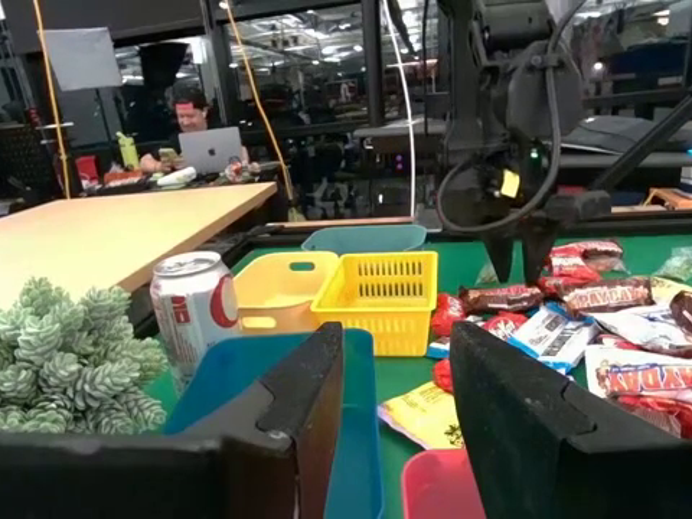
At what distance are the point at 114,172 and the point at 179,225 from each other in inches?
69.33

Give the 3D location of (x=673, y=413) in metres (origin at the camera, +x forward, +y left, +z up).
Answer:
(0.297, -0.209, -0.098)

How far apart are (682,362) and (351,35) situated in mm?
3387

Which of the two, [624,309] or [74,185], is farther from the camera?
[74,185]

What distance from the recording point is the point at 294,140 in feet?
11.276

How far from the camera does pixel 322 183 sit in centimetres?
353.2

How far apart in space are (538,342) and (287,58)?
10.923 feet

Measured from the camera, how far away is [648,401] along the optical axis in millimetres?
314

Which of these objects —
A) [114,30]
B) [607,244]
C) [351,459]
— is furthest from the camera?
[114,30]

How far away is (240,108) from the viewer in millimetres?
3445

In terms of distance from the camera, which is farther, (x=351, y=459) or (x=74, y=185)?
(x=74, y=185)

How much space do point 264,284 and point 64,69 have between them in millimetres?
3386

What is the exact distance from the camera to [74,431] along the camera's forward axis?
9.93 inches

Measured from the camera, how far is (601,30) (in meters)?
3.232

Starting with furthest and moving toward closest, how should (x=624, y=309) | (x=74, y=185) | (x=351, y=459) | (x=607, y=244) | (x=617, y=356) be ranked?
(x=74, y=185), (x=607, y=244), (x=624, y=309), (x=617, y=356), (x=351, y=459)

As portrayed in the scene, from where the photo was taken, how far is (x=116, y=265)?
72.8cm

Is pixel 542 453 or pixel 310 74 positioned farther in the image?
pixel 310 74

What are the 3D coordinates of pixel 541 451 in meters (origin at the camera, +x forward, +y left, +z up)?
(0.064, -0.027, -0.026)

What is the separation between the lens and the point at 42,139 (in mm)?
2103

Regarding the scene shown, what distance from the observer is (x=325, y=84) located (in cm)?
336.8

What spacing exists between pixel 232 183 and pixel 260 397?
200.5cm

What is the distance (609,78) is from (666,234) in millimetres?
3158

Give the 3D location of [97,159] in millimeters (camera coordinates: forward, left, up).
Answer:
(2799, 1512, 609)
